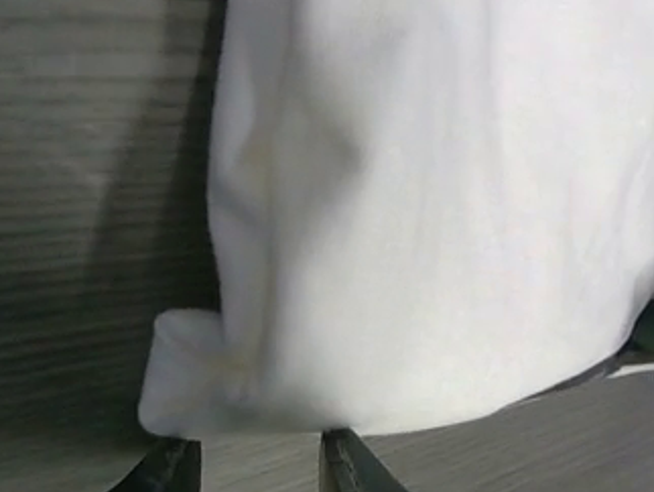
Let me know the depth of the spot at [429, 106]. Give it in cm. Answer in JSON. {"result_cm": 13.7}
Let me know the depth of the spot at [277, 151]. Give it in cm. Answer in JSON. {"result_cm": 12.5}
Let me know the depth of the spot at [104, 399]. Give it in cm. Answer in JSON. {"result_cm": 12.9}
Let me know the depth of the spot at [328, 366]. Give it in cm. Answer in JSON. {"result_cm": 14.5}
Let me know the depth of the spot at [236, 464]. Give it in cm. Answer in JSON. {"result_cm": 16.0}
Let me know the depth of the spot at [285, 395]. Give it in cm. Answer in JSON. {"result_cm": 14.0}
